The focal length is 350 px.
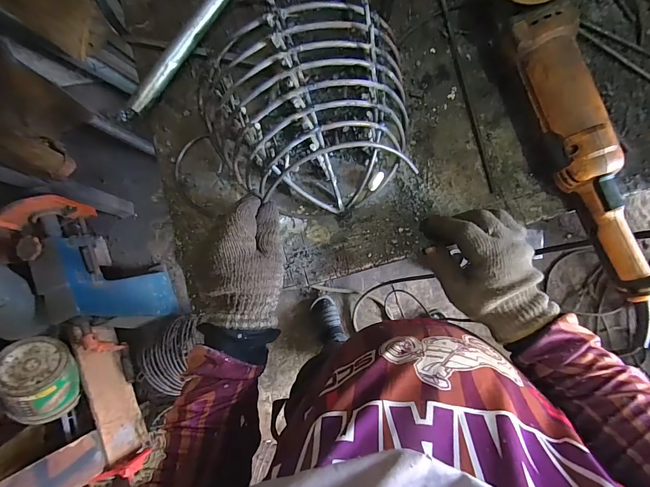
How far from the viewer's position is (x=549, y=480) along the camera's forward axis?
0.636 ft

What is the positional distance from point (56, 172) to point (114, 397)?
737mm

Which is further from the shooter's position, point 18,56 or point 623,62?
point 18,56

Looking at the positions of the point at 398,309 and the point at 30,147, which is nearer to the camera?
the point at 30,147

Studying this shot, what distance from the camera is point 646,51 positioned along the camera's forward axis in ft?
1.351

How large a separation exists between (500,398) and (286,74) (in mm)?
334

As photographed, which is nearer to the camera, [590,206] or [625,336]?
[590,206]

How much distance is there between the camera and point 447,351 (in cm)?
29.9

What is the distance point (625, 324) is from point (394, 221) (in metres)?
1.242

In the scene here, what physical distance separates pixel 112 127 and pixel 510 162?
1197mm

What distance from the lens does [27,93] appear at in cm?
91.6

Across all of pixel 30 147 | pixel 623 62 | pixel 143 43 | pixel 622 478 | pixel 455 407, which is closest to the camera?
pixel 455 407

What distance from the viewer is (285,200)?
0.432m

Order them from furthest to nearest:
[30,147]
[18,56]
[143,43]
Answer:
[18,56], [30,147], [143,43]

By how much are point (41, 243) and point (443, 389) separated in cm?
108.9

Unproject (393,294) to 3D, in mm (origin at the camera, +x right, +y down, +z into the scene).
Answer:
(251, 191, 1254)

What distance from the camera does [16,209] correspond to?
1002mm

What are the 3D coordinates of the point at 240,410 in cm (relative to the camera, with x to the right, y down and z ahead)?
(-8.1, 16.2, 32.8)

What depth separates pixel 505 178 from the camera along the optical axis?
412 millimetres

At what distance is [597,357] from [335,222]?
0.294 meters

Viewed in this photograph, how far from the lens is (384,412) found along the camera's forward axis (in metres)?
0.243

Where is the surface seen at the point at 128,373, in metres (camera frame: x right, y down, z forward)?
(-0.691, 0.463, 1.223)

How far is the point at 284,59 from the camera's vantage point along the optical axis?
34.0 cm
